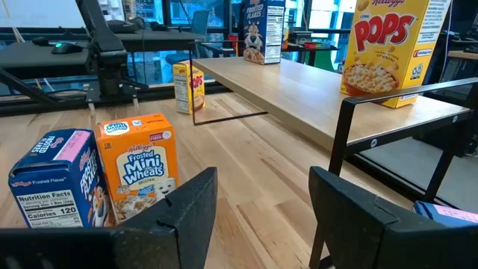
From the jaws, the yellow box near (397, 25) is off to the right as seen in the photo.
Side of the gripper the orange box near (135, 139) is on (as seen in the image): left
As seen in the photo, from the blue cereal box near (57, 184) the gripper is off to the right.
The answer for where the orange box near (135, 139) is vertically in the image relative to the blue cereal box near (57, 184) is up.
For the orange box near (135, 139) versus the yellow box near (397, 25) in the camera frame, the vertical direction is down.
